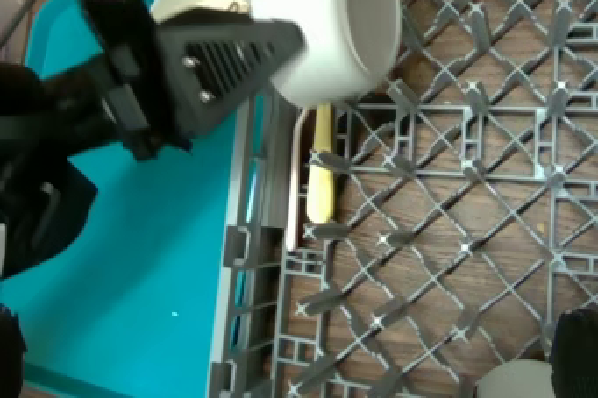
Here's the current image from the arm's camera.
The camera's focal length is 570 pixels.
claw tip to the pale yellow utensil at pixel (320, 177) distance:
0.36 m.
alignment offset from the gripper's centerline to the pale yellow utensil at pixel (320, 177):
0.02 m right, then 0.15 m down.
